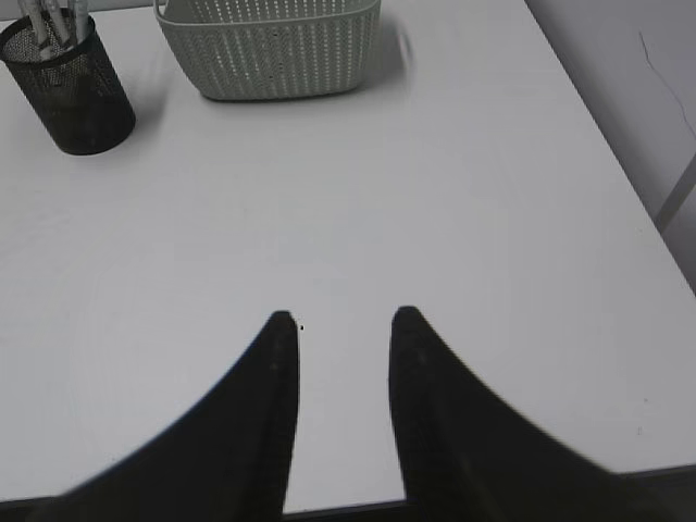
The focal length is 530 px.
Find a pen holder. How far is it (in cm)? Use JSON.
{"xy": [73, 89], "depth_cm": 44.0}
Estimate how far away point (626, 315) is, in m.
0.364
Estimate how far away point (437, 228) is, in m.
0.416
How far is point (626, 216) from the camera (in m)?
0.416
